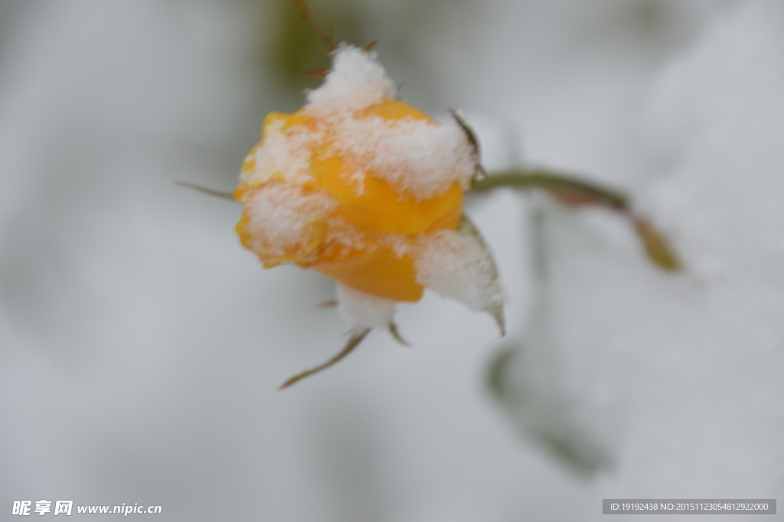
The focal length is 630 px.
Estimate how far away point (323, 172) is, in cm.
10.2
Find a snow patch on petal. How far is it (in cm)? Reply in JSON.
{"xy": [462, 269], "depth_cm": 11.6}
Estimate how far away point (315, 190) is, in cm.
10.1
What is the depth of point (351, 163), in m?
0.104
